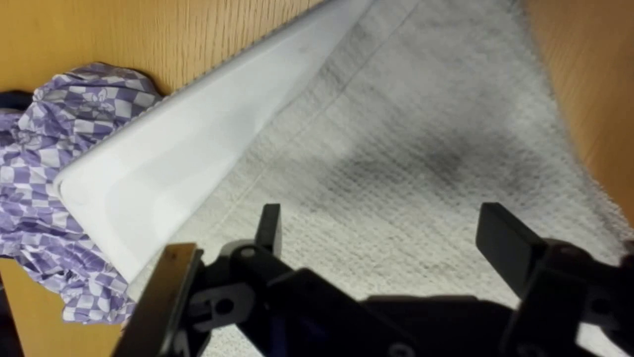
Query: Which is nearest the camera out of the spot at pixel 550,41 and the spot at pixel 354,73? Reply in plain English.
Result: the spot at pixel 354,73
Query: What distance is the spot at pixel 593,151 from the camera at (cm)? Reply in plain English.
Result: I'd estimate 31.0 cm.
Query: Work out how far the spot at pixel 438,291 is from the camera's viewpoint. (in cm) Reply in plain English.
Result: 19.3 cm, roughly.
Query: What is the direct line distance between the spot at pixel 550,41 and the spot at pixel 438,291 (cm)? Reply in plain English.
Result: The distance is about 22.5 cm.
